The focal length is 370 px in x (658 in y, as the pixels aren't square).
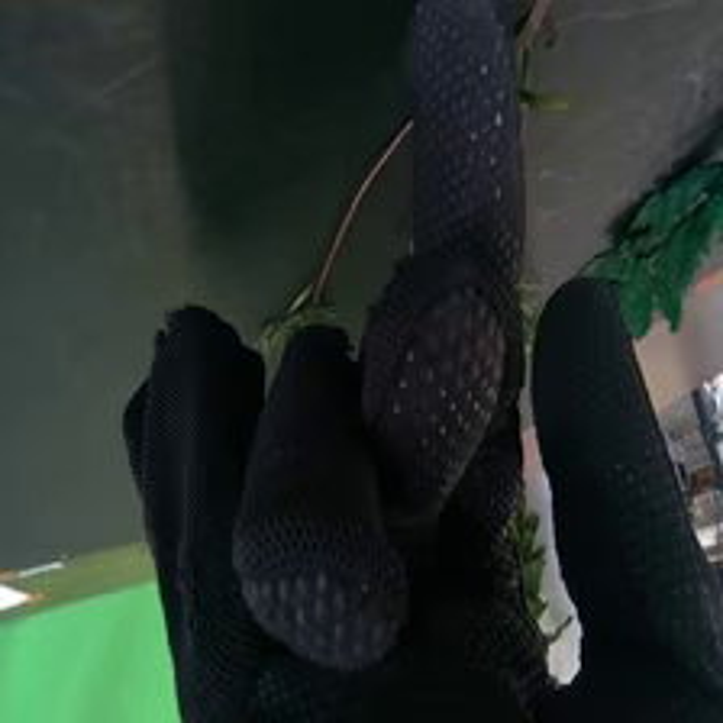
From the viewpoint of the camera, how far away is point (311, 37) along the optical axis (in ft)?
0.337

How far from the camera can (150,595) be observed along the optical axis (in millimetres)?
1058

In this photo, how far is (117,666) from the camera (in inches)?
39.24

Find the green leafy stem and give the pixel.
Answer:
(660,243)

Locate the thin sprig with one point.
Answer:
[359, 198]

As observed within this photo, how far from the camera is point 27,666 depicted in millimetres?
963

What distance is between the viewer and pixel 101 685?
978 millimetres

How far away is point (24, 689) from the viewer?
0.951m
